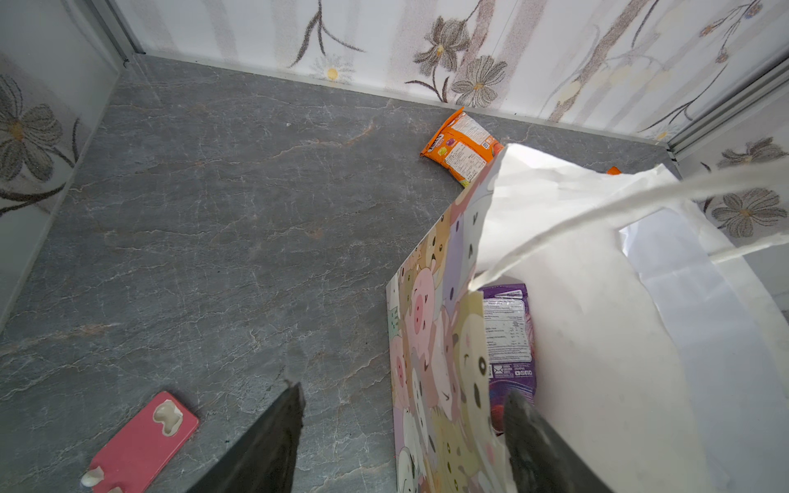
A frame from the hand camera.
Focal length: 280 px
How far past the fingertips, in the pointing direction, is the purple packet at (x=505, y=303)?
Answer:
18.0 cm
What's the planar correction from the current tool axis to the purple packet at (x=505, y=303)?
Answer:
11.5 cm right and 10.3 cm down
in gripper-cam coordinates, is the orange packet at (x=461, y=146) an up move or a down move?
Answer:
Up
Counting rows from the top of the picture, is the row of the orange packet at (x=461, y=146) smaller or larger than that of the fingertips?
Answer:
Smaller
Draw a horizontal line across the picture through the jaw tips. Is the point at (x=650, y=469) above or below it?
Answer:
Below
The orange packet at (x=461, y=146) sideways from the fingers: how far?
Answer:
10.4 cm right
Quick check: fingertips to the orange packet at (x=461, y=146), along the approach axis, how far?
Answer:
42.4 cm
